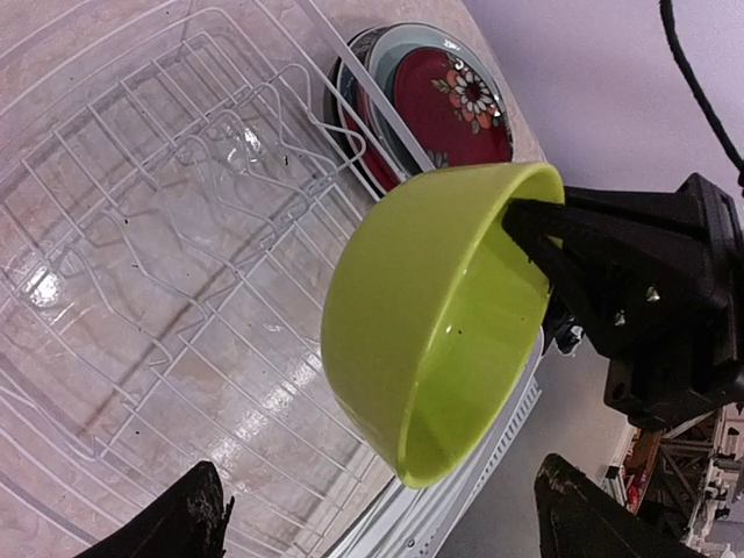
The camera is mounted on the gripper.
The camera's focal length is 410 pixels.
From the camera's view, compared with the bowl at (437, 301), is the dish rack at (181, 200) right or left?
left
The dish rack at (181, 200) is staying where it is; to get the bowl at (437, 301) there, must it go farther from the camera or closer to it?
farther
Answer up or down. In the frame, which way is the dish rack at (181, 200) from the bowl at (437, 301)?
up
